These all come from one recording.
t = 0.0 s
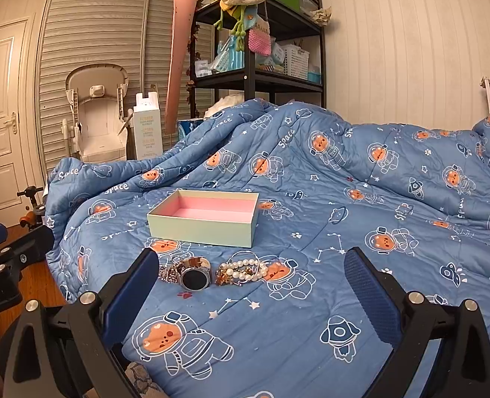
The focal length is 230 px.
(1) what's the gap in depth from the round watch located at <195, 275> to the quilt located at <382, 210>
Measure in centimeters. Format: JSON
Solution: {"estimate_cm": 16.2}
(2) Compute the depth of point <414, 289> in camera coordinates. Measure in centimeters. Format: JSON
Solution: {"estimate_cm": 25.8}
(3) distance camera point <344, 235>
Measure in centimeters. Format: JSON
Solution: {"estimate_cm": 43.0}
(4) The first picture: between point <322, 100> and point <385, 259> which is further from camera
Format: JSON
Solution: {"estimate": "point <322, 100>"}
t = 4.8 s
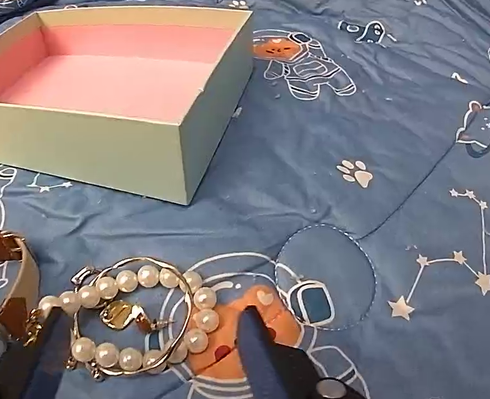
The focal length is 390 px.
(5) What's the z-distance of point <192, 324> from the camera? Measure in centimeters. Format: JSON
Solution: {"estimate_cm": 15.5}
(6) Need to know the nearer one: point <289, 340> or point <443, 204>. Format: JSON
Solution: {"estimate": "point <289, 340>"}
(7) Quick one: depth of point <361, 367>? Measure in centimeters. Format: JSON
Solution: {"estimate_cm": 14.5}
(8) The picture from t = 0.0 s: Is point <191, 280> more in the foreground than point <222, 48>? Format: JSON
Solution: {"estimate": true}
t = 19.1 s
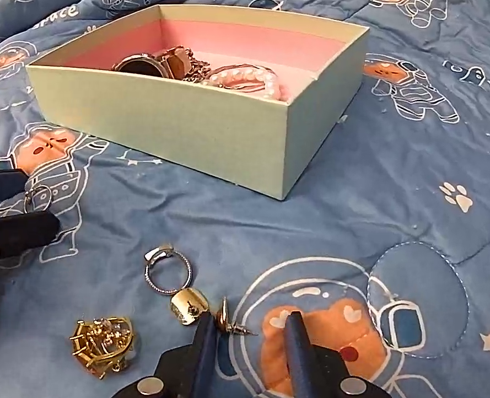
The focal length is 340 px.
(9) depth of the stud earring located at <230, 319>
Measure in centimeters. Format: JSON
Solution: {"estimate_cm": 12.0}
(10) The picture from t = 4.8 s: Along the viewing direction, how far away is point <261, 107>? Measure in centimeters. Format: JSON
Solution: {"estimate_cm": 25.4}
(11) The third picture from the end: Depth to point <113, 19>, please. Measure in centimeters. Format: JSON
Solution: {"estimate_cm": 114.8}
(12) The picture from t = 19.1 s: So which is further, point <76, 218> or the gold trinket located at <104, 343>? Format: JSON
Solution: {"estimate": "point <76, 218>"}
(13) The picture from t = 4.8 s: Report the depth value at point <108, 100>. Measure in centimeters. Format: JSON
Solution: {"estimate_cm": 26.0}
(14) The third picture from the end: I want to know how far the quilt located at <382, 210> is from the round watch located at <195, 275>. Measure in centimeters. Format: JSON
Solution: {"estimate_cm": 42.8}
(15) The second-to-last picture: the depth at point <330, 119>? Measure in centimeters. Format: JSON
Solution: {"estimate_cm": 24.9}
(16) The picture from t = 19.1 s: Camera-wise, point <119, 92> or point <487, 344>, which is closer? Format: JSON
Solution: {"estimate": "point <487, 344>"}
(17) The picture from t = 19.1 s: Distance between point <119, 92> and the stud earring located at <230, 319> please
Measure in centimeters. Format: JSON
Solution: {"estimate_cm": 12.4}
